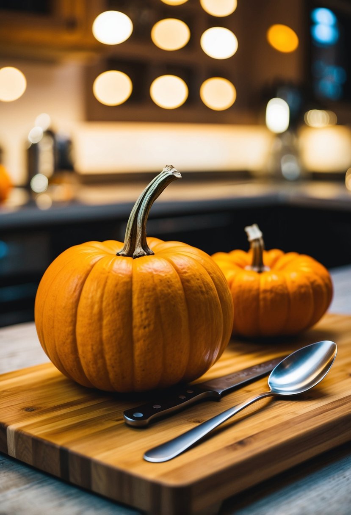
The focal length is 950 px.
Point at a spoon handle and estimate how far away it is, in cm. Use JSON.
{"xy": [196, 433], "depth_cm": 70.9}
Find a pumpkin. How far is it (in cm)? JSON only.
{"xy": [134, 307], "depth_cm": 79.3}
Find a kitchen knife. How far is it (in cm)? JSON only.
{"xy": [197, 394], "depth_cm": 79.0}
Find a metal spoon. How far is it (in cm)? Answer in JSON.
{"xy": [278, 383], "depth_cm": 81.6}
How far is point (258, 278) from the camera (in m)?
1.00
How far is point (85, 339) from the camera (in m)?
0.80
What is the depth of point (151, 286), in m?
0.80
